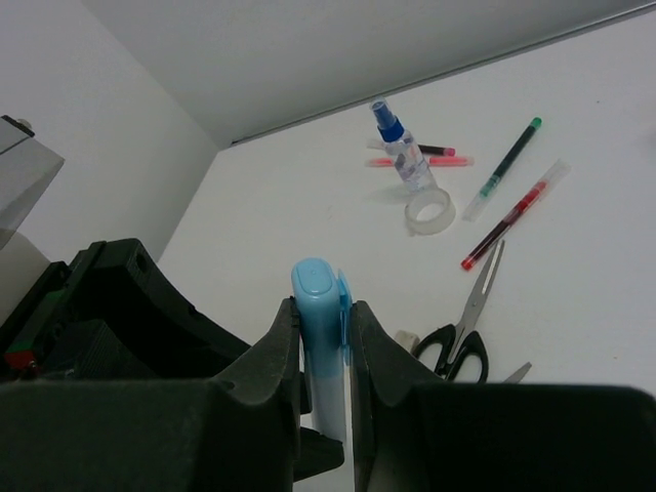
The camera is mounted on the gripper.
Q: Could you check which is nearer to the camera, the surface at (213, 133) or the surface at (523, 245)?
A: surface at (523, 245)
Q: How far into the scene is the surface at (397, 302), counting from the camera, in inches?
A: 15.7
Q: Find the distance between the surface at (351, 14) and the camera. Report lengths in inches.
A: 23.9
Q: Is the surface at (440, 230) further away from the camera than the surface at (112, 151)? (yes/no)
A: no
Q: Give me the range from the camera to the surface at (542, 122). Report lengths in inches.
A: 17.0
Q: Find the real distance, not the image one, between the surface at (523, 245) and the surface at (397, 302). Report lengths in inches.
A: 5.0
